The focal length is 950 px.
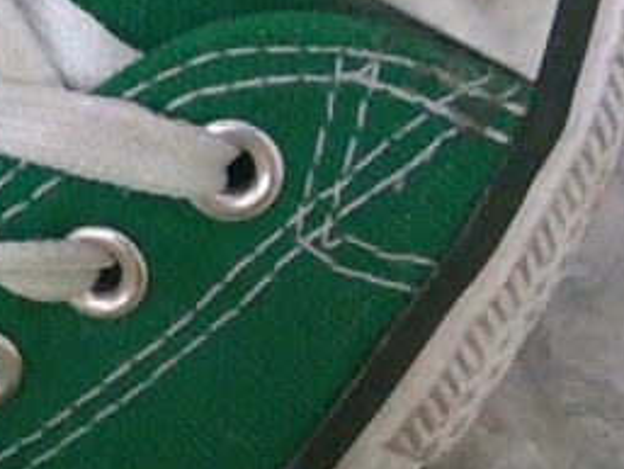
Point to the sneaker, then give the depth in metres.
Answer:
[244, 253], 0.090 metres

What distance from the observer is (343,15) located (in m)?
0.085

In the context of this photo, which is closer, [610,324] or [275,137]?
[275,137]

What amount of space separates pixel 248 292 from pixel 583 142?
35 millimetres

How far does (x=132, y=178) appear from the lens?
3.40 inches

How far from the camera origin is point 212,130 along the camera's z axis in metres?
0.087

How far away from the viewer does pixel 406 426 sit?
0.316ft

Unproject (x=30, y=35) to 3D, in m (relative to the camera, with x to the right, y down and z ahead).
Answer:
(-0.027, -0.019, 0.088)

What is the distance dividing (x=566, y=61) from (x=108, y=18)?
0.043 meters

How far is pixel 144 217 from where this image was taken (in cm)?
9.0

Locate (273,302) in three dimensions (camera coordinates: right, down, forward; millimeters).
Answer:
(-4, 6, 91)

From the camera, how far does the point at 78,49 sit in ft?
0.295

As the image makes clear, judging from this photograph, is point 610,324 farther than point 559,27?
Yes

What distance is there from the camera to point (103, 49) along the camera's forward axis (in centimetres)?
9.0

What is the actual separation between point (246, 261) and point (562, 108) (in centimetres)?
3.3

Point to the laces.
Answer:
[27,132]

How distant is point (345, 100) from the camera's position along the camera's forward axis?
8.6cm
